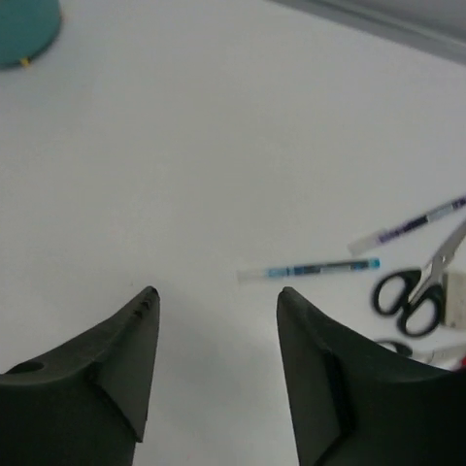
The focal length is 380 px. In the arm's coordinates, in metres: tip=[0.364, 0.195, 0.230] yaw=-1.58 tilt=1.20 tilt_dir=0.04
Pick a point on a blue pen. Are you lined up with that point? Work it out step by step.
Blue pen: pixel (347, 266)
Spot straight below the gripper: (247, 343)
Gap right in the picture ~ 0.101 m
Gap up in the picture ~ 0.073 m
Picture right, in the arm's axes = (cos(yaw), sin(yaw)) = (cos(-1.58), sin(-1.58)) = (-0.009, -1.000)
Picture up, in the arm's axes = (-sin(yaw), cos(yaw)) = (1.000, -0.009)
Move = gap right * picture right + gap up * picture up = 0.101 * (-0.009, -1.000) + 0.073 * (1.000, -0.009) = (0.072, -0.102) m
Target = tip + move = (0.364, 0.195) + (0.072, -0.102) = (0.436, 0.093) m
Length of the move = sqrt(0.072**2 + (-0.102)**2) = 0.125 m
Lined up (within 0.02 m)? 0.125 >= 0.02, so no
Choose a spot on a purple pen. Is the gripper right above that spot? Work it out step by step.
Purple pen: pixel (381, 237)
Spot straight below the gripper: (247, 343)
Gap right in the picture ~ 0.139 m
Gap up in the picture ~ 0.102 m
Picture right, in the arm's axes = (cos(yaw), sin(yaw)) = (cos(-1.58), sin(-1.58)) = (-0.009, -1.000)
Picture up, in the arm's axes = (-sin(yaw), cos(yaw)) = (1.000, -0.009)
Move = gap right * picture right + gap up * picture up = 0.139 * (-0.009, -1.000) + 0.102 * (1.000, -0.009) = (0.101, -0.140) m
Target = tip + move = (0.364, 0.195) + (0.101, -0.140) = (0.465, 0.055) m
Length of the move = sqrt(0.101**2 + (-0.140)**2) = 0.173 m
Lined up (within 0.02 m)? 0.173 >= 0.02, so no
